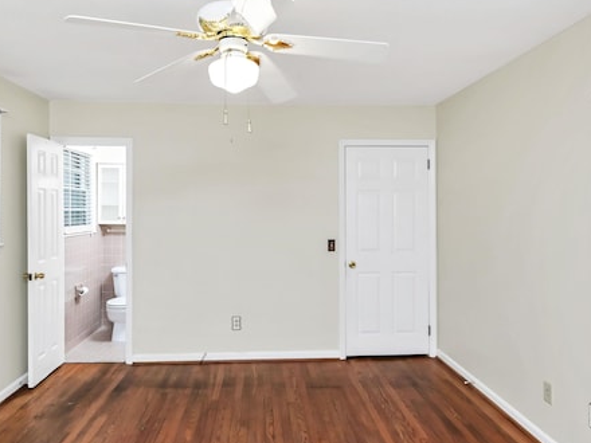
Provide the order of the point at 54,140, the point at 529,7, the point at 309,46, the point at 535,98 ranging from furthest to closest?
the point at 54,140 → the point at 535,98 → the point at 529,7 → the point at 309,46

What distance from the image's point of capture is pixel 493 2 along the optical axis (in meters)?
2.12

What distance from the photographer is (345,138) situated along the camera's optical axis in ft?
13.7

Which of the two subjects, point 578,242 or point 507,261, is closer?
point 578,242

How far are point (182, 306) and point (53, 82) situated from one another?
2131mm

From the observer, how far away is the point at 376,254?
167 inches

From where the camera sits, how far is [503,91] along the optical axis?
10.1 feet

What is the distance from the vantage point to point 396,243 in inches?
167

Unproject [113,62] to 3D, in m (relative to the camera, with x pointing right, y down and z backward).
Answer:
(-1.20, -1.05, -2.93)

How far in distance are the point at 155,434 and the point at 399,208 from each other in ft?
9.16

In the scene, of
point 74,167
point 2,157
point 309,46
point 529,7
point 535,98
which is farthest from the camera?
point 74,167

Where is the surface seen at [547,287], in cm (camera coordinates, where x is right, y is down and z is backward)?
(149, 39, -263)

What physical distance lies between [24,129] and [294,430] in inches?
122

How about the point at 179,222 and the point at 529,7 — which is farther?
the point at 179,222

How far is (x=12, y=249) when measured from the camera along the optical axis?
11.2 ft

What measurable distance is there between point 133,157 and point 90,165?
1576mm

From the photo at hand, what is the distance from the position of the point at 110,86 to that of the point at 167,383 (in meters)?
2.41

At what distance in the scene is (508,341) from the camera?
304 cm

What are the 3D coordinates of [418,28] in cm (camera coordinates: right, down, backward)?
(67, -106, -244)

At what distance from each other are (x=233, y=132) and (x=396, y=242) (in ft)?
6.11

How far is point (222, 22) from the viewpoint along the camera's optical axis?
5.68 feet

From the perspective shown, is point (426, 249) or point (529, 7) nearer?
point (529, 7)

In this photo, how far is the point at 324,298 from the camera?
165 inches
